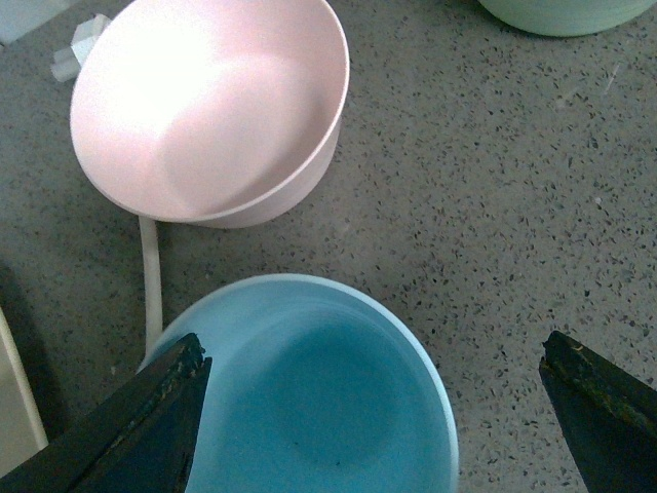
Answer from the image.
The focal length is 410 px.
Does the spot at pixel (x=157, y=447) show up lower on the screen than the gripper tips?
Yes.
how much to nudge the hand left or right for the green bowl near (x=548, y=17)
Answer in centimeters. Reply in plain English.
Lining my fingers up with the green bowl near (x=548, y=17) takes a sideways move of 8.8 cm to the right.
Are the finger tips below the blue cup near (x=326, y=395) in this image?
No.
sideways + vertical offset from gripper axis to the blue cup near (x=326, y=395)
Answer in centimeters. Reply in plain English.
The in-plane displacement from the gripper axis to the blue cup near (x=326, y=395) amounts to 0.9 cm to the left and 6.5 cm down.
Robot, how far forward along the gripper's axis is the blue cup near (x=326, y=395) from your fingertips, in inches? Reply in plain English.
Projected onto the approach axis, the distance from the fingertips to the blue cup near (x=326, y=395) comes to 1.5 in.
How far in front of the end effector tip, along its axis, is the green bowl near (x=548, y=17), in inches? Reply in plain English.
The approach-axis offset between the TCP and the green bowl near (x=548, y=17) is 5.1 in.
